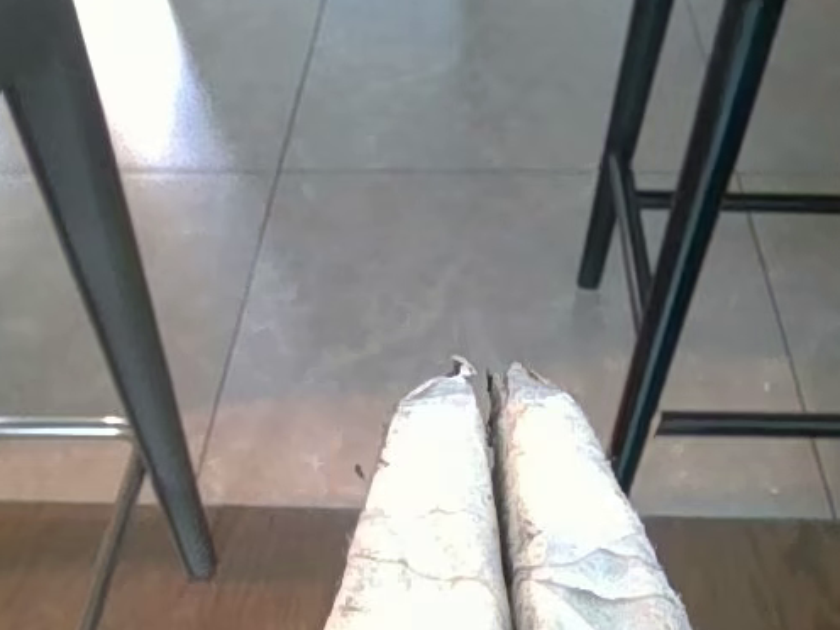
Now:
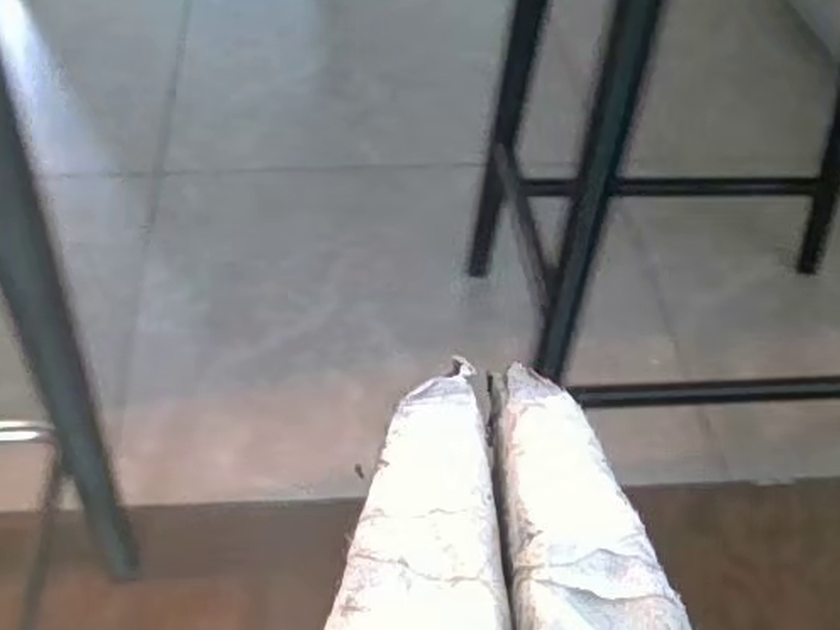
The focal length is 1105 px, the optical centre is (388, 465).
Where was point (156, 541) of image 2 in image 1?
[236, 541]
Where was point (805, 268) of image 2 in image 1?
out of view
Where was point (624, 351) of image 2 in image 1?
[734, 375]
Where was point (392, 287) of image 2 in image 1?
[499, 295]
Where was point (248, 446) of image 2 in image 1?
[337, 451]
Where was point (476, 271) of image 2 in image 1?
[587, 283]
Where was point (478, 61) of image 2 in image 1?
[611, 65]
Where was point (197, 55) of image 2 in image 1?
[327, 52]
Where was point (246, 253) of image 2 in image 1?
[356, 255]
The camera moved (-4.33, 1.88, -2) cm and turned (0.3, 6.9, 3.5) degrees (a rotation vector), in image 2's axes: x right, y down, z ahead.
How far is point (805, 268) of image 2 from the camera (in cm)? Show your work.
Same point in image 1: out of view, so can't triangulate
Depth by eye ≈ 133.0 cm
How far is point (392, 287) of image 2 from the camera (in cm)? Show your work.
Same point in image 1: (499, 295)
Lens distortion: small
Without the rotation = (499, 295) rotated by (-0.3, -6.9, -3.5) degrees = (355, 299)
Disparity in x = 355 − 392 = -37 px
Pixels from centre = 355 − 388 = -33 px
Depth = (focal length × move right − pixels from centre × move ahead) ÷ disparity = (1105 × (-4.33) − (-33) × (-2)) ÷ (-37) = (-4784.65 − 66) ÷ (-37) = -4850.65 ÷ (-37) = 131.1 cm
